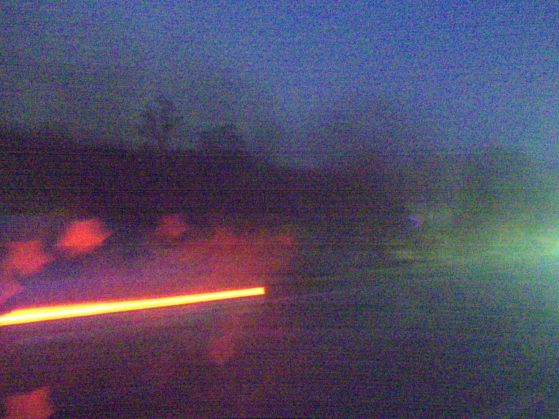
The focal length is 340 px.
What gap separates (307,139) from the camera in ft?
48.7

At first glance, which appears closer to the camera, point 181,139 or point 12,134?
point 12,134

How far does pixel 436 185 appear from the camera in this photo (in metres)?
11.4

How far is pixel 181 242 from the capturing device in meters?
3.04

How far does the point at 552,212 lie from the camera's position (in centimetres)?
2293

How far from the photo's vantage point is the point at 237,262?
326 centimetres

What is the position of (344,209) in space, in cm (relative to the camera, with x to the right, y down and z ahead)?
(265, -1, 1407)

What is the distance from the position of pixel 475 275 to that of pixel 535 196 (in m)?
17.0

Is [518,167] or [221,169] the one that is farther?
[518,167]

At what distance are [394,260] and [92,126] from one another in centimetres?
1003

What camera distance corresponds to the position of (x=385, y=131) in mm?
14887

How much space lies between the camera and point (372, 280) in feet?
24.5

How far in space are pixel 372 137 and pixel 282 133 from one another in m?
4.00

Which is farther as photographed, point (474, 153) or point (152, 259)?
point (474, 153)

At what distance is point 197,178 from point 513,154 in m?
18.7

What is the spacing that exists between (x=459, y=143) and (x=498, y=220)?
4684mm

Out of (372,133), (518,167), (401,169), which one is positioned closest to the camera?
(372,133)

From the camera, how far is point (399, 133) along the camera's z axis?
51.4 ft

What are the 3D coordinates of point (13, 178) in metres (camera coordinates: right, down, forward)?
(-6.98, -0.78, 8.86)

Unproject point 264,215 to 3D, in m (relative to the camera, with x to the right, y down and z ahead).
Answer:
(-0.52, 0.20, 11.82)

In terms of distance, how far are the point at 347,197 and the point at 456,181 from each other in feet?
18.9

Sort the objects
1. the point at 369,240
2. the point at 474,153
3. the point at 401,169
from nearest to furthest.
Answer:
the point at 369,240 < the point at 401,169 < the point at 474,153

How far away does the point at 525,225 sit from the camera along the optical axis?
20.7 metres
